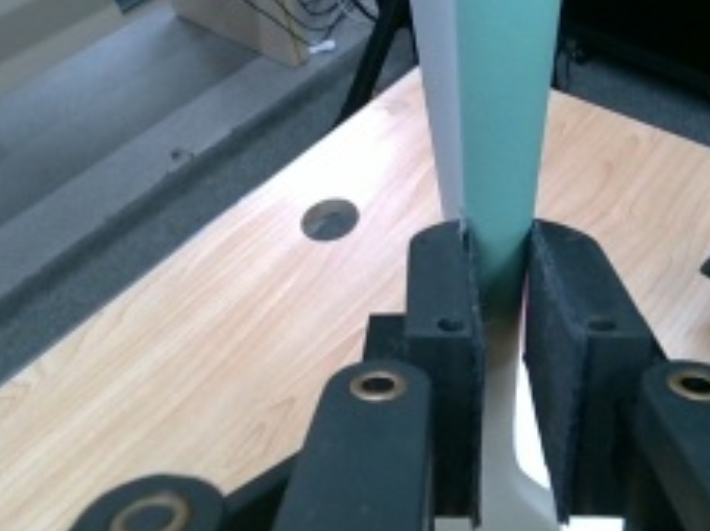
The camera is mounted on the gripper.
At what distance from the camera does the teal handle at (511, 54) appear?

77 millimetres

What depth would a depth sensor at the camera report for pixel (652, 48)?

1463 millimetres

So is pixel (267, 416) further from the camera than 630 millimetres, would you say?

nope

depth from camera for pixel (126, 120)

1829 millimetres

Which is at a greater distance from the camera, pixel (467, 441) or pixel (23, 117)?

pixel (23, 117)

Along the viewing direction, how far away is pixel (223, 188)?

1601 millimetres

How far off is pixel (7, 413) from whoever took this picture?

520 millimetres

